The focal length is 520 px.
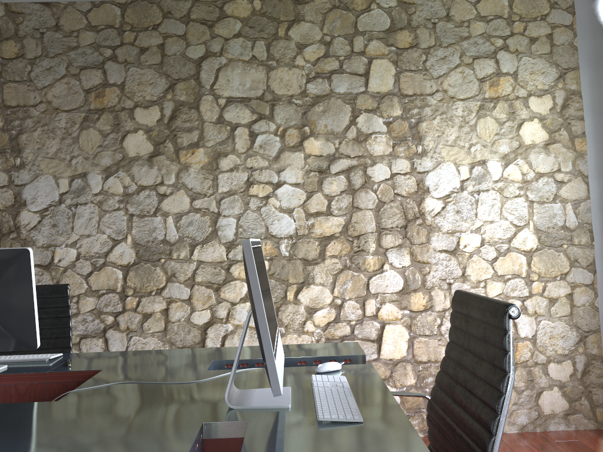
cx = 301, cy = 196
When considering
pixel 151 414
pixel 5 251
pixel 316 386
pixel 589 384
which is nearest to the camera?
pixel 151 414

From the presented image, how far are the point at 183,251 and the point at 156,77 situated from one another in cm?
111

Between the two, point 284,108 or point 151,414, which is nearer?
point 151,414

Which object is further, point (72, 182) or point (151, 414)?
point (72, 182)

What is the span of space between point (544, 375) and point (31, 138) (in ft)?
11.4

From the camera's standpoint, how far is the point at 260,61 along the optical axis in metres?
3.33

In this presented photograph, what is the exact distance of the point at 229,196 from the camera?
3.25 meters

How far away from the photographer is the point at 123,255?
3.21m

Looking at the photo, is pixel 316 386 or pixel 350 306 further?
pixel 350 306

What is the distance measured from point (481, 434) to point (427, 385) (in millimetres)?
1937

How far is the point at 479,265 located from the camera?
325 cm

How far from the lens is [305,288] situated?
320 centimetres

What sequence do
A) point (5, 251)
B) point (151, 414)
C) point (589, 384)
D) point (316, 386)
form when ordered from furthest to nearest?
1. point (589, 384)
2. point (5, 251)
3. point (316, 386)
4. point (151, 414)

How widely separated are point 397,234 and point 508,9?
5.40 ft

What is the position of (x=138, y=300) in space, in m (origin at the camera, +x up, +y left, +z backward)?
(-0.63, 0.99, -3.18)

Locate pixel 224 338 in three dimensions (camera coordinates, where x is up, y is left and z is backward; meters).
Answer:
(-0.86, 0.47, -3.18)

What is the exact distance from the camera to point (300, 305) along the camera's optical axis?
10.5 ft

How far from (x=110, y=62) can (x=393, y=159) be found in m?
1.89

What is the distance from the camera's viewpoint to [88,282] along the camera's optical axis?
3189 millimetres

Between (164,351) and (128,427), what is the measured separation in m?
0.99

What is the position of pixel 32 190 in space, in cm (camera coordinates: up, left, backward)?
(4, 166, -322)

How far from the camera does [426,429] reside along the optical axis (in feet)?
10.3

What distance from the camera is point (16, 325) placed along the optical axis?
2.07 meters
